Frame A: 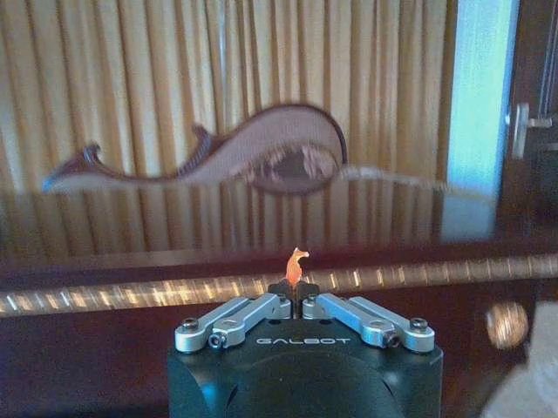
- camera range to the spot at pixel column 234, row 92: 2.3 m
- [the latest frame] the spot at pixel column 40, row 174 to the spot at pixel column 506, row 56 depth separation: 0.7 m
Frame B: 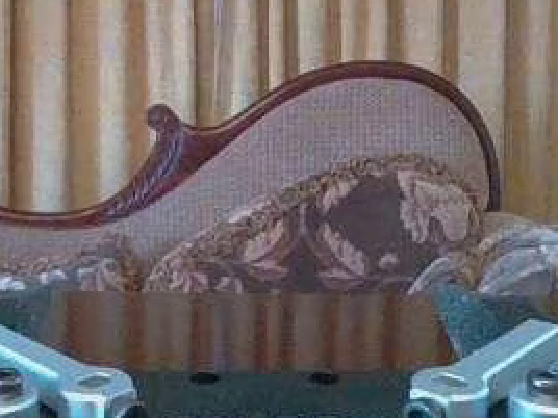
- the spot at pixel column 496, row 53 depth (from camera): 2.5 m
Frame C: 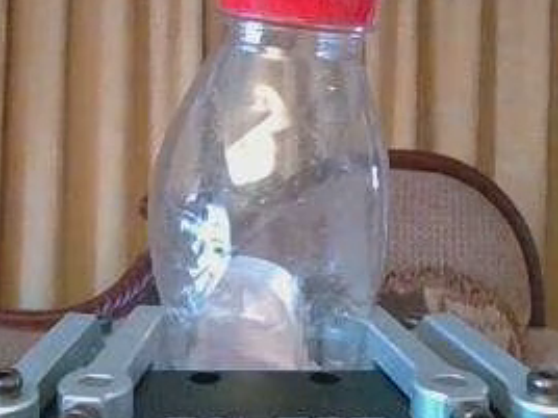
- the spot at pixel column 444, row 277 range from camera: 1.5 m
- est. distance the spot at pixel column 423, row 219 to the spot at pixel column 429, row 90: 0.7 m
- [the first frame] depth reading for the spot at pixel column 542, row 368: 1.3 m
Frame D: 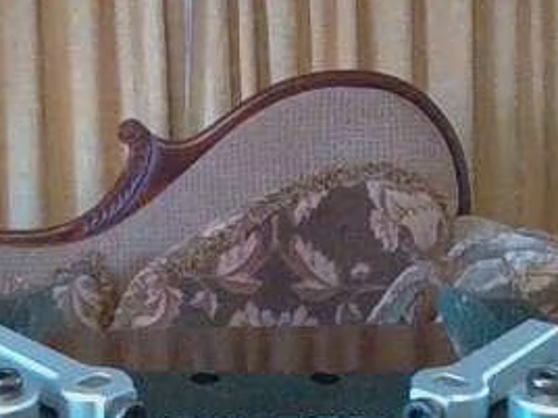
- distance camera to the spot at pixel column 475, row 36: 2.5 m
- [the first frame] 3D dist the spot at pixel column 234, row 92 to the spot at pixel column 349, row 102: 0.8 m
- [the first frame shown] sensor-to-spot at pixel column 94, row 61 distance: 2.1 m
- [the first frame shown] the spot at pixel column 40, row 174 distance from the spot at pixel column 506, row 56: 2.8 m
